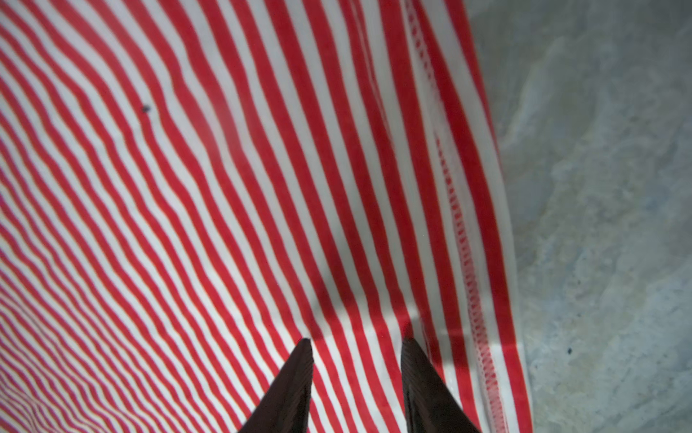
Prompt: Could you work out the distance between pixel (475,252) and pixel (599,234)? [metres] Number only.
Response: 0.035

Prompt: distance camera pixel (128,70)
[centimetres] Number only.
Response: 7.6

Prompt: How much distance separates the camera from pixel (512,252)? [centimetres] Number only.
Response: 8.0

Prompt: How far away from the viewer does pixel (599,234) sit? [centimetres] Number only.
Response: 7.4

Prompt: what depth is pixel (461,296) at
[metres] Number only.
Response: 0.088

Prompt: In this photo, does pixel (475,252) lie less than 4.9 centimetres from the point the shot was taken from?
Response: no

